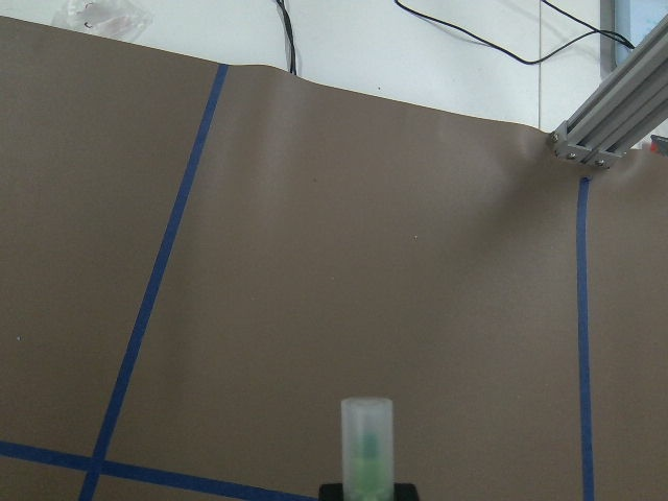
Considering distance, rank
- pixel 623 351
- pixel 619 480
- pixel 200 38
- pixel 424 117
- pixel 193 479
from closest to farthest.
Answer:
1. pixel 193 479
2. pixel 619 480
3. pixel 623 351
4. pixel 424 117
5. pixel 200 38

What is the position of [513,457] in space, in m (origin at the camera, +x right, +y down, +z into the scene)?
(0.153, 0.175, 0.414)

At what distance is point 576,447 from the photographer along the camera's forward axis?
1.386ft

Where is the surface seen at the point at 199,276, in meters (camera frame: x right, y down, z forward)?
(-0.121, 0.021, 0.437)

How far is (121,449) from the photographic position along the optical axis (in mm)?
382

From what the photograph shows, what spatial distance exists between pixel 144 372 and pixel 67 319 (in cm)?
8.1

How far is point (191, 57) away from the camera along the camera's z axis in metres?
0.516

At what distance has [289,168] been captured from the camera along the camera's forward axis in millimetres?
484

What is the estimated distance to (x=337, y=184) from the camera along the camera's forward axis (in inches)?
19.07

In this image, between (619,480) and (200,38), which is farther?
(200,38)

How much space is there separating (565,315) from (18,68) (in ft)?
1.956

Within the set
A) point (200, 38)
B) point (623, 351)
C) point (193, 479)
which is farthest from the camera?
point (200, 38)

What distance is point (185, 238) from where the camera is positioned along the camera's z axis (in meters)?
0.447

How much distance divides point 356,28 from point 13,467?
0.650 m

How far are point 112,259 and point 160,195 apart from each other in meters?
0.074

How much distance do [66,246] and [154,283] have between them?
8.6cm

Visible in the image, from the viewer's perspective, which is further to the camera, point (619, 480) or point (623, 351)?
point (623, 351)

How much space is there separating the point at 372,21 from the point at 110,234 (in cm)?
49.0

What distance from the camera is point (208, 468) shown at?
0.384m

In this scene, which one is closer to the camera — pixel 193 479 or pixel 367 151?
pixel 193 479

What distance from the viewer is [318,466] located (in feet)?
1.294

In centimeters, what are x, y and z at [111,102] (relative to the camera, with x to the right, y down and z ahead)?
(-22.4, -15.1, 48.7)

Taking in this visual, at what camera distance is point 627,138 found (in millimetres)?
481
